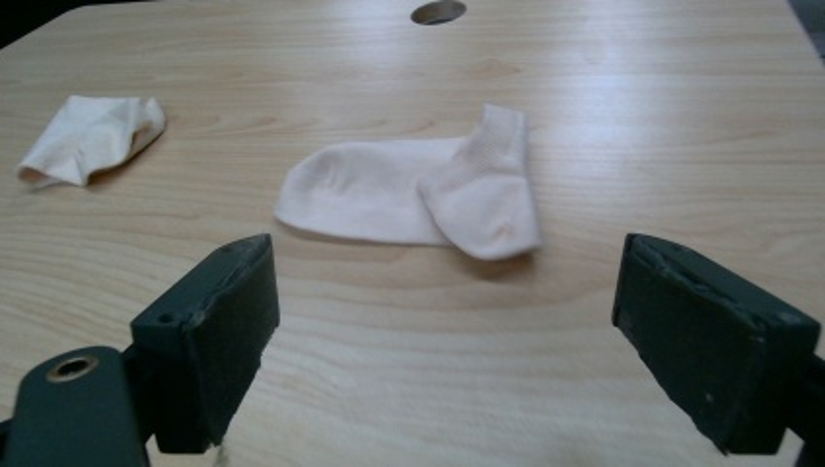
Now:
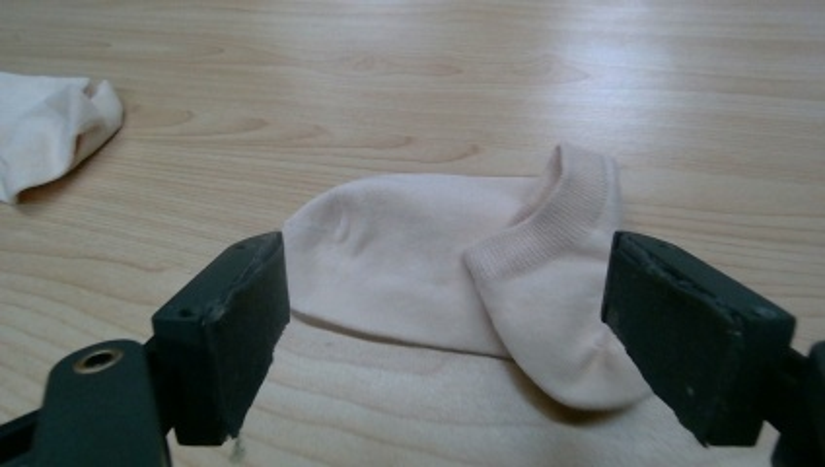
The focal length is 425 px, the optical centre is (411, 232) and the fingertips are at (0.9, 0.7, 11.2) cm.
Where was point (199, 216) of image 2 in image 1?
[225, 182]
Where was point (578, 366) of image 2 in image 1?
[491, 237]
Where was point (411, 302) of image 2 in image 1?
[380, 217]
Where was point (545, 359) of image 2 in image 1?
[469, 234]
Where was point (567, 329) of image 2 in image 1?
[484, 216]
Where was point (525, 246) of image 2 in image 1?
[459, 171]
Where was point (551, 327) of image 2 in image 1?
[474, 216]
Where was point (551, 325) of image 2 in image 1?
[474, 215]
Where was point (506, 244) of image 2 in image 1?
[446, 171]
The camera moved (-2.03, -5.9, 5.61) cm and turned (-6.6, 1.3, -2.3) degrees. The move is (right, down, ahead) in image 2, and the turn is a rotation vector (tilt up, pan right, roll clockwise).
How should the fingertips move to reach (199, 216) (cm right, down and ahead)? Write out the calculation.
Same point in image 1: (225, 182)
Lens distortion: small
Without the rotation = (225, 182) rotated by (6.6, -1.3, 2.3) degrees = (212, 123)
Shift in y = 123 − 216 = -93 px
Pixels from centre = 123 − 232 = -109 px
Depth = (focal length × move down − pixels from centre × move ahead) ÷ shift = (425 × (-5.9) − (-109) × 5.61) ÷ (-93) = (-2507.5 − (-611.49)) ÷ (-93) = -1896.01 ÷ (-93) = 20.4 cm
Right of the camera = (x − centre x) × depth ÷ focal length = (199 − 411) × 20.4 ÷ 425 = -10.2 cm
Down from the camera = (y − centre y) × depth ÷ focal length = (216 − 232) × 20.4 ÷ 425 = -0.8 cm
Offset = (right, down, depth) − fingertips = (-10.2, -0.8, 20.4) − (0.9, 0.7, 11.2) = (-11.1, -1.5, 9.2) cm
Is that point where the fingertips would close? no
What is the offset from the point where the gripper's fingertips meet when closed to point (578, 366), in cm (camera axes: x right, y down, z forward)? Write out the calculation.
Same point in image 1: (491, 237)
Lens distortion: small
Without the rotation = (491, 237) rotated by (6.6, -1.3, 2.3) degrees = (482, 191)
Shift in y = 191 − 366 = -175 px
Pixels from centre = 191 − 232 = -41 px
Depth = (focal length × move down − pixels from centre × move ahead) ÷ shift = (425 × (-5.9) − (-41) × 5.61) ÷ (-175) = (-2507.5 − (-230.01)) ÷ (-175) = -2277.49 ÷ (-175) = 13.0 cm
Right of the camera = (x − centre x) × depth ÷ focal length = (578 − 411) × 13.0 ÷ 425 = 5.1 cm
Down from the camera = (y − centre y) × depth ÷ focal length = (366 − 232) × 13.0 ÷ 425 = 4.1 cm
Offset = (right, down, depth) − fingertips = (5.1, 4.1, 13.0) − (0.9, 0.7, 11.2) = (4.2, 3.4, 1.8) cm
Is that point where the fingertips would close? no
